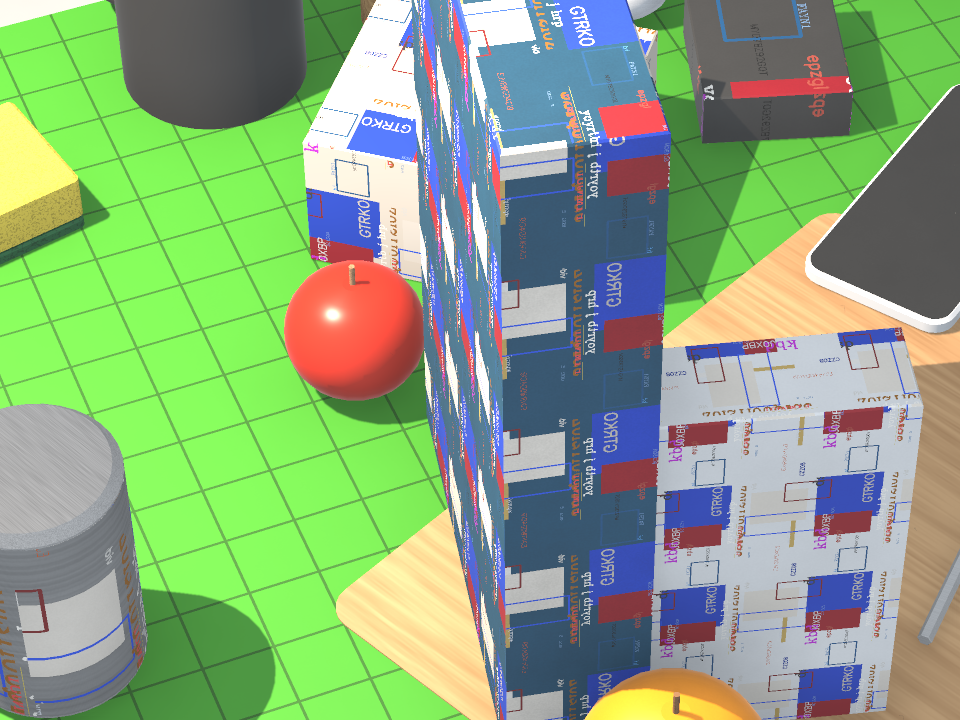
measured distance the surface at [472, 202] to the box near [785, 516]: 0.17 metres.
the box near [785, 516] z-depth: 1.18 metres.
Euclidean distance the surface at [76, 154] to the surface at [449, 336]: 0.32 metres.
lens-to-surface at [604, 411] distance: 1.12 metres.
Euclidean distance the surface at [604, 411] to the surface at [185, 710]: 0.25 metres.
